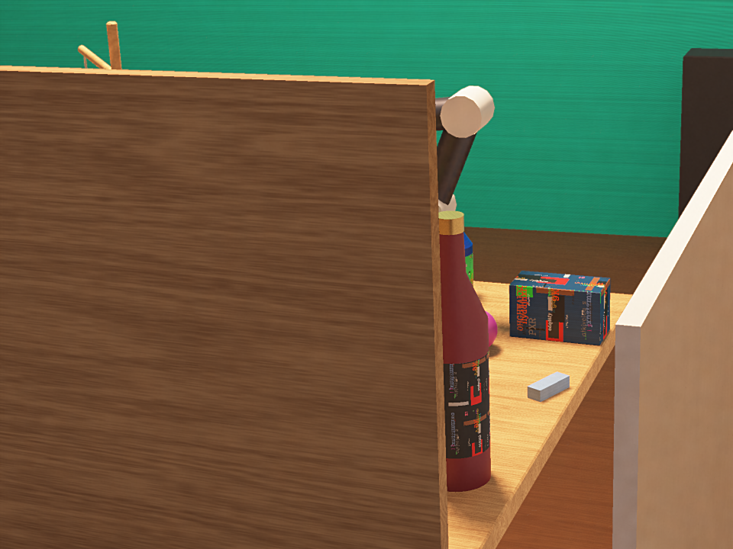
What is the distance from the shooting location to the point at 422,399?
47.09 inches

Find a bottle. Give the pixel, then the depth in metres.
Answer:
[463,364], 1.461 metres

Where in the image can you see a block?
[548,386]

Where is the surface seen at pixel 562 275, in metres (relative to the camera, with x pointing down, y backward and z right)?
(0.002, -1.922, 0.269)

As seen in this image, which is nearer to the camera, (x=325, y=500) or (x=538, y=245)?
(x=325, y=500)

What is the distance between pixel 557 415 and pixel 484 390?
0.732ft

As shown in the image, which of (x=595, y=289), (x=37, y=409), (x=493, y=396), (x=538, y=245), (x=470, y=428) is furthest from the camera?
(x=538, y=245)

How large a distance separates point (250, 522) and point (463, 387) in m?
0.288

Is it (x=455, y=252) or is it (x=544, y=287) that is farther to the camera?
(x=544, y=287)

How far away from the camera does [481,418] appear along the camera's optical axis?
149.2 centimetres

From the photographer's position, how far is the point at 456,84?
15.681ft

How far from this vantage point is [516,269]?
4484 mm

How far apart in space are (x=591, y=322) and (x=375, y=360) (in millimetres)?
730

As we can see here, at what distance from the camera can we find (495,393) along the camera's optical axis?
1746 millimetres

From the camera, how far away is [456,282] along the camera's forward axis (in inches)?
57.17

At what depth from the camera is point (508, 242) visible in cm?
475.4

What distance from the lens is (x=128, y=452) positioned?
133.6cm

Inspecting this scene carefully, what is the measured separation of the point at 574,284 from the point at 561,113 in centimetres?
289.1

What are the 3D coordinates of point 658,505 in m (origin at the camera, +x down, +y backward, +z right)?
(0.209, -1.259, 0.263)
